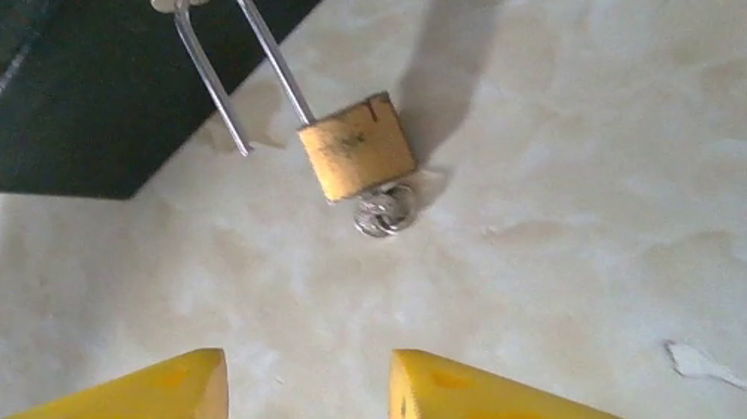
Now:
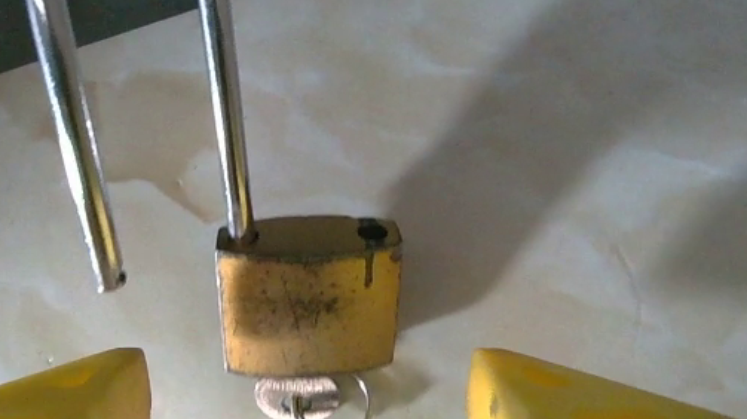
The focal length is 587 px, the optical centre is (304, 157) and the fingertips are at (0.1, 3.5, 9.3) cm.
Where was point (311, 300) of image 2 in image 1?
[349, 138]
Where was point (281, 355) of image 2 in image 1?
[349, 178]
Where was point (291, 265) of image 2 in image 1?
[331, 121]
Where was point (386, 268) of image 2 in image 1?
[382, 107]
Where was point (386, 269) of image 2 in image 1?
[382, 108]
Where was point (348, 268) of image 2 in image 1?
[360, 112]
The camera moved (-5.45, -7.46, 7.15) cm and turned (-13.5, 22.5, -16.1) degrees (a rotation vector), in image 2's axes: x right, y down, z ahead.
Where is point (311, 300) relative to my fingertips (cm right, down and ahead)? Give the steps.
Match in image 1: (349, 138)
Lens distortion: small
With the camera's turn undone = (349, 138) rotated by (13.5, -22.5, 16.1) degrees = (136, -28)
Shift in y = -28 - 300 = -328 px
Pixels from centre = -28 - 157 = -185 px
Depth = (focal length * move down - pixels from centre * move ahead) / shift = (587 * (-7.46) - (-185) * 7.15) / (-328) = (-4379.02 - (-1322.75)) / (-328) = -3056.27 / (-328) = 9.3 cm
Right of the camera = (x - centre x) * depth / focal length = (311 - 304) * 9.3 / 587 = 0.1 cm
Down from the camera = (y - centre y) * depth / focal length = (300 - 157) * 9.3 / 587 = 2.3 cm
From the fingertips = (right, down, depth) - fingertips = (0.1, 2.3, 9.3) - (0.1, 3.5, 9.3) = (0.0, -1.2, 0.0) cm
If I closed now, would that point be between the fingertips? maybe
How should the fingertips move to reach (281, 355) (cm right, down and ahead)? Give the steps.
Match in image 1: (349, 178)
Lens distortion: small
With the camera's turn undone = (349, 178) rotated by (13.5, -22.5, 16.1) degrees = (125, 14)
Shift in y = 14 - 355 = -341 px
Pixels from centre = 14 - 157 = -143 px
Depth = (focal length * move down - pixels from centre * move ahead) / shift = (587 * (-7.46) - (-143) * 7.15) / (-341) = (-4379.02 - (-1022.45)) / (-341) = -3356.57 / (-341) = 9.8 cm
Right of the camera = (x - centre x) * depth / focal length = (281 - 304) * 9.8 / 587 = -0.4 cm
Down from the camera = (y - centre y) * depth / focal length = (355 - 157) * 9.8 / 587 = 3.3 cm
From the fingertips = (right, down, depth) - fingertips = (-0.4, 3.3, 9.8) - (0.1, 3.5, 9.3) = (-0.5, -0.2, 0.5) cm
If I closed now, would that point be between the fingertips? maybe
